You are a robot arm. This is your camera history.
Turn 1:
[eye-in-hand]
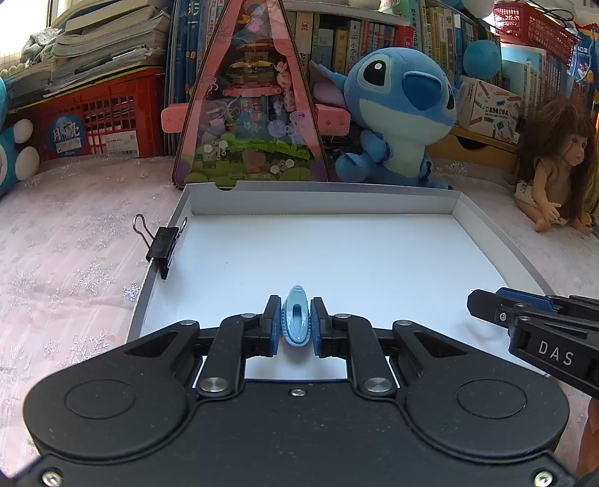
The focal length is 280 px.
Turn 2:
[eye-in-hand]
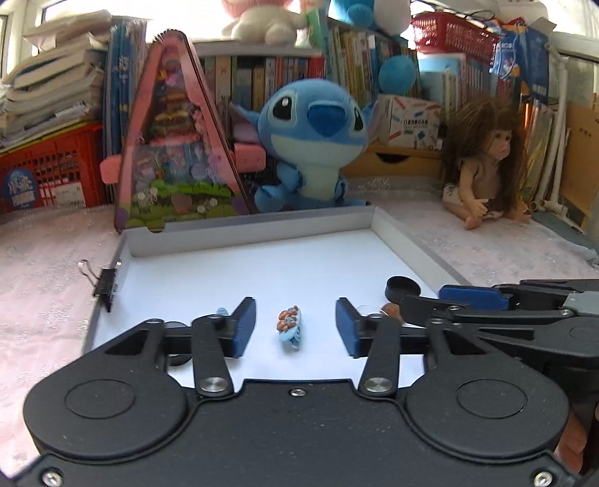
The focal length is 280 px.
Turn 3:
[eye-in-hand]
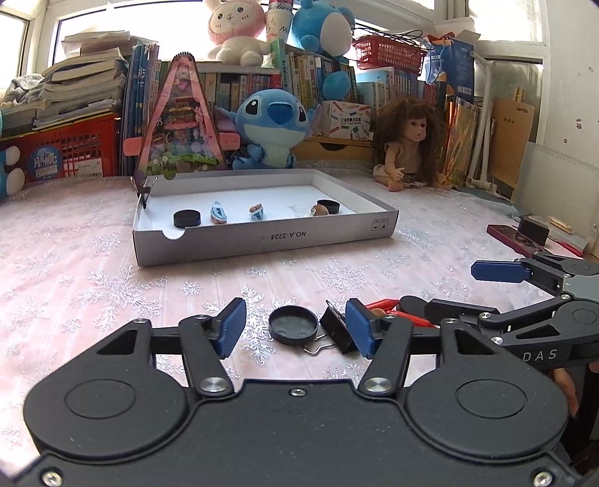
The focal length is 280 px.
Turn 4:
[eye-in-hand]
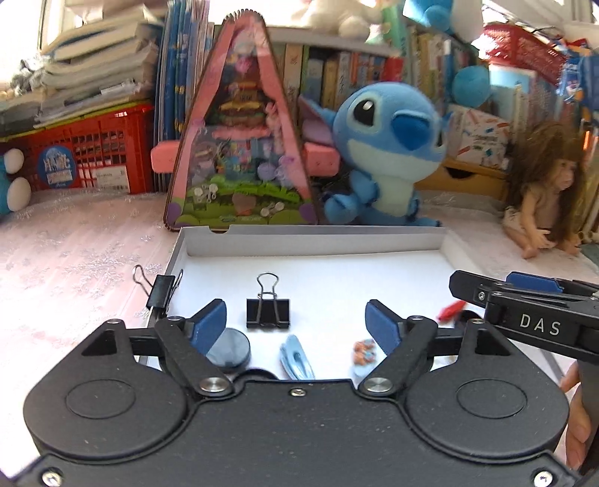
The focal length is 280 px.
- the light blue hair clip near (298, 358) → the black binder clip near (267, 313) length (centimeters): 5.0
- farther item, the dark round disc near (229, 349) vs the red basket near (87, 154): red basket
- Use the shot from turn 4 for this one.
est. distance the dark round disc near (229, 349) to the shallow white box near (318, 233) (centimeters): 14.7
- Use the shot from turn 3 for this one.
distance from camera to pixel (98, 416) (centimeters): 3.9
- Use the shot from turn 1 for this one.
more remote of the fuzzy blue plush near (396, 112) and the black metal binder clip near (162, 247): fuzzy blue plush
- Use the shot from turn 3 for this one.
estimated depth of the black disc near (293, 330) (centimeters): 17.9
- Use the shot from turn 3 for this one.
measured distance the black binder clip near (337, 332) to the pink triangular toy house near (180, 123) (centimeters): 45.0
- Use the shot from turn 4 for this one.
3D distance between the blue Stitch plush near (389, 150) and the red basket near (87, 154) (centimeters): 43.0
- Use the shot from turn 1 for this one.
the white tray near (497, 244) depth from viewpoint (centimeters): 23.0
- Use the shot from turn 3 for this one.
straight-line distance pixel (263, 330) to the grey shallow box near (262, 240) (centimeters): 10.6
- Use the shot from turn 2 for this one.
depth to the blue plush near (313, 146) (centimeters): 32.7
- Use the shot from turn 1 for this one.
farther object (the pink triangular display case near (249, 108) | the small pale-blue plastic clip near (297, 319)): pink triangular display case
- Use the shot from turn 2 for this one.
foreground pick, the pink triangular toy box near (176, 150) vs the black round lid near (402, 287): black round lid
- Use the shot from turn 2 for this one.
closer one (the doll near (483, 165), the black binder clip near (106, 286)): black binder clip
